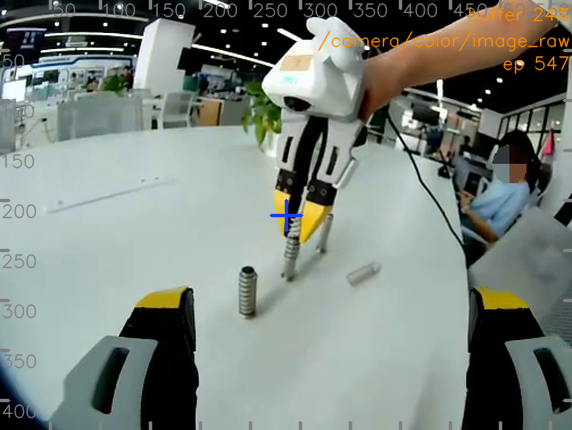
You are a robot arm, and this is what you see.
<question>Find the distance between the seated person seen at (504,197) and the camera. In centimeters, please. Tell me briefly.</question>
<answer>The z-distance from the camera to the seated person seen at (504,197) is 76.8 cm.</answer>
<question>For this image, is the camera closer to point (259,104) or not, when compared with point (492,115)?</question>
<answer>yes</answer>
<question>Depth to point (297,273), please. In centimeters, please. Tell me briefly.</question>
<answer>Relative to the camera, point (297,273) sits at a depth of 29.1 cm.</answer>
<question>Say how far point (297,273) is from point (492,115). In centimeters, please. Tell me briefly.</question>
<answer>A straight line from point (297,273) to point (492,115) would be 669.9 cm long.</answer>
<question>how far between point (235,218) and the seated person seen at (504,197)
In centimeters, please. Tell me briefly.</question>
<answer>distance from point (235,218) to the seated person seen at (504,197) is roughly 114.0 cm</answer>
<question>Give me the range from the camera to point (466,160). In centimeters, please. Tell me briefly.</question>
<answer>Point (466,160) sits 228.2 cm from the camera.</answer>
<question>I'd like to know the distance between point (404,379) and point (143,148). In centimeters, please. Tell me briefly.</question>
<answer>The Euclidean distance from point (404,379) to point (143,148) measures 82.1 cm.</answer>
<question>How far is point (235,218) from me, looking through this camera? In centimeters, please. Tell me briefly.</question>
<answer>Point (235,218) appears at a camera distance of 38.6 cm.</answer>
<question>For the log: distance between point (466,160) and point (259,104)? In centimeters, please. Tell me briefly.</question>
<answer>distance from point (466,160) to point (259,104) is roughly 277.2 cm</answer>
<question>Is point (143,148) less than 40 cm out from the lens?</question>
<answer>no</answer>
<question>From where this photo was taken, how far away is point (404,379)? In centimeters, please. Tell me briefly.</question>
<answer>Measured from the camera, point (404,379) is 16.1 cm away.</answer>
